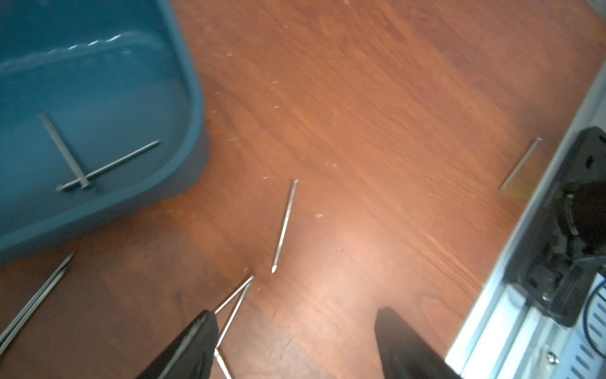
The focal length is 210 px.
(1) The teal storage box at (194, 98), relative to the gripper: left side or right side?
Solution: left
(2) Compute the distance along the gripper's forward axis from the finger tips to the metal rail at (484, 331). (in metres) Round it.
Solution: 0.06 m
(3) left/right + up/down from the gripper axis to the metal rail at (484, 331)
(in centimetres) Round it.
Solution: right 17 cm, down 11 cm
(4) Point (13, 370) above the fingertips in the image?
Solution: no
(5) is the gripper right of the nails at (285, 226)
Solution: yes
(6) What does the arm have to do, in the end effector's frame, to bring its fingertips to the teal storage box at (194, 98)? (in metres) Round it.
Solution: left 0.06 m, up 0.08 m, forward 0.07 m
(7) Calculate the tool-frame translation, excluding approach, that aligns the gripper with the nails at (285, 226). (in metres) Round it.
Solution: left 0.01 m, down 0.02 m
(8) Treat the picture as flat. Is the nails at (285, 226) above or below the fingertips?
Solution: above
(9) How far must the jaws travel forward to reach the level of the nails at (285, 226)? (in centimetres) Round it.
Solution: 9 cm
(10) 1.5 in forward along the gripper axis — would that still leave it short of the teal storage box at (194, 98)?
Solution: yes
